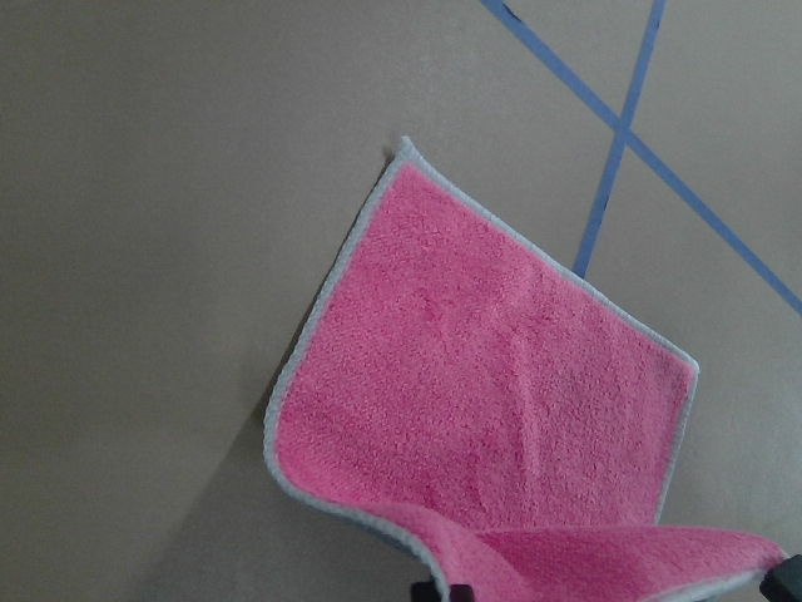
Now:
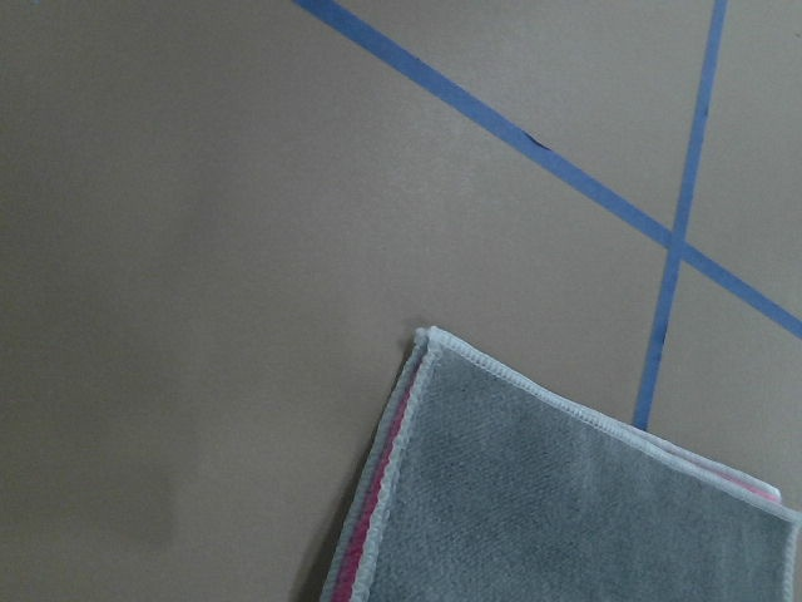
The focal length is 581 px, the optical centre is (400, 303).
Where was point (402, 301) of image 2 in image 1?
[390, 117]
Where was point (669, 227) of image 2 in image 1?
[618, 114]
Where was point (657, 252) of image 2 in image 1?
[605, 133]
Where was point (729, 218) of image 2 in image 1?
[669, 119]
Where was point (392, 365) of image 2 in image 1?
[378, 168]
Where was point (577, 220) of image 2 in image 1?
[540, 87]
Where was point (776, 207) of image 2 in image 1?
[710, 119]
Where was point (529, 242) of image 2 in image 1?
[499, 95]
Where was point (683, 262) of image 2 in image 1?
[627, 146]
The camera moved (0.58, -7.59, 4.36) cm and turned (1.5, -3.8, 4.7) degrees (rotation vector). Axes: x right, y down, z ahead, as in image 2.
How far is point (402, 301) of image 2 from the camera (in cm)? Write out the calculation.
Same point in image 1: (390, 117)
Lens distortion: small
Corrected for the turn = (390, 117) rotated by (-1.5, 3.8, -4.7) degrees = (414, 133)
Shift in y = 133 - 301 = -168 px
Pixels from centre = 133 - 303 = -170 px
Depth = (focal length * move down - pixels from centre * move ahead) / shift = (581 * (-7.59) - (-170) * 4.36) / (-168) = (-4409.79 - (-741.2)) / (-168) = -3668.59 / (-168) = 21.8 cm
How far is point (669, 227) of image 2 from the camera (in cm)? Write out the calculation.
Same point in image 1: (618, 114)
Lens distortion: small
Corrected for the turn = (618, 114) rotated by (-1.5, 3.8, -4.7) degrees = (645, 107)
Shift in y = 107 - 227 = -120 px
Pixels from centre = 107 - 303 = -196 px
Depth = (focal length * move down - pixels from centre * move ahead) / shift = (581 * (-7.59) - (-196) * 4.36) / (-120) = (-4409.79 - (-854.56)) / (-120) = -3555.23 / (-120) = 29.6 cm
